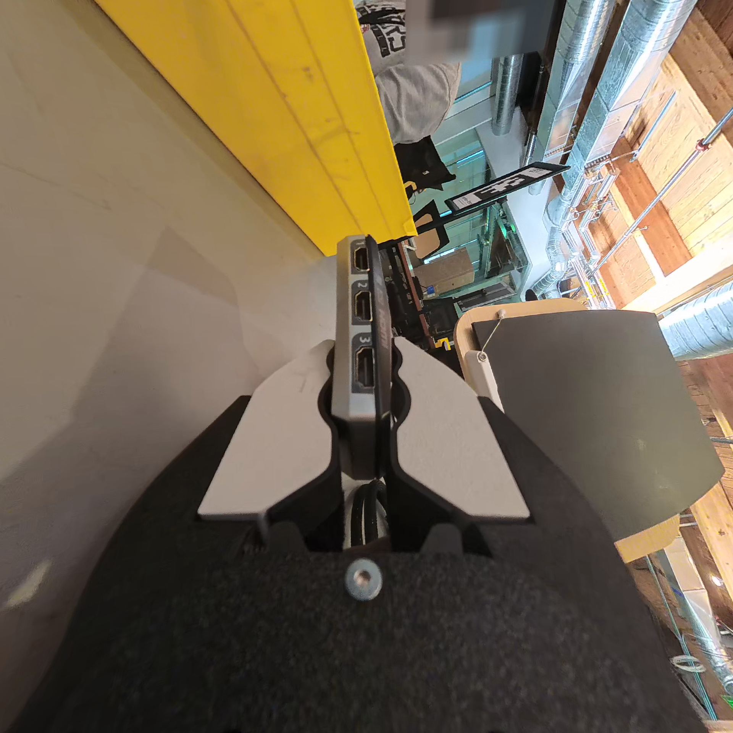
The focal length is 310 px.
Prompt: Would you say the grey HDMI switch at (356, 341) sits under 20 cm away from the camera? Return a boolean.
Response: true

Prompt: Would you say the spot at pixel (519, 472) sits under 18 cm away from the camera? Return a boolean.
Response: true

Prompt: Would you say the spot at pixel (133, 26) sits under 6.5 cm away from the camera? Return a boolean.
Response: false

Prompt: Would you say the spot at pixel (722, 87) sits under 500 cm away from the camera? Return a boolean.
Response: true

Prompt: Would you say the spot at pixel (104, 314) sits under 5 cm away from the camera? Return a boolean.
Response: false

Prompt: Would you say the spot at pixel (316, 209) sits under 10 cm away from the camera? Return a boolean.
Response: false

